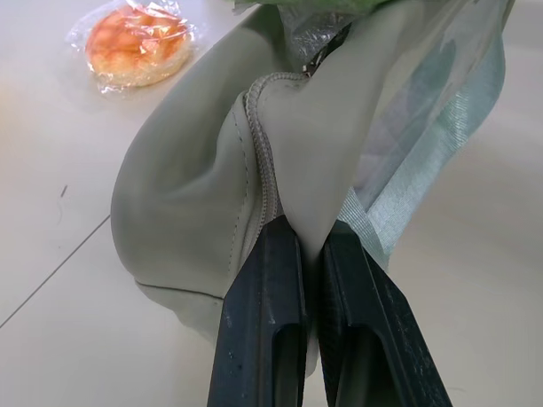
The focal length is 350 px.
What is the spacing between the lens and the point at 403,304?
2.53 inches

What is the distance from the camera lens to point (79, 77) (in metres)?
0.329

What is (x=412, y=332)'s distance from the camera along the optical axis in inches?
2.39

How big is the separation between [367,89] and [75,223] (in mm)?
237

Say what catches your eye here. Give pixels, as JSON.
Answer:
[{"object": "orange-filled clear packet", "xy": [135, 45]}]

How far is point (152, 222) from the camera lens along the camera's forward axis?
104mm

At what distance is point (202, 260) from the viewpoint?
112mm

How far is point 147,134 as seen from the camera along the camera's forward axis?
0.105 meters

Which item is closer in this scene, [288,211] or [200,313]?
[288,211]

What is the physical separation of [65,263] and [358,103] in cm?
22.9

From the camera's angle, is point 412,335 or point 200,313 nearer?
point 412,335

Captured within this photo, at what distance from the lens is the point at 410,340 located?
59 mm

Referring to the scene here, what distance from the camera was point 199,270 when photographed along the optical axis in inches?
4.49

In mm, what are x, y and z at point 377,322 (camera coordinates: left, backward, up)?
(-18, -61, -21)

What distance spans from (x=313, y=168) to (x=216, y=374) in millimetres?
46

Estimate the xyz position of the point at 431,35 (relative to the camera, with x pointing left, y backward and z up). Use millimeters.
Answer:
(-48, -104, 51)

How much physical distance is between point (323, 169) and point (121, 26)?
31.2 cm

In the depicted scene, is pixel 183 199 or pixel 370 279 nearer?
pixel 370 279
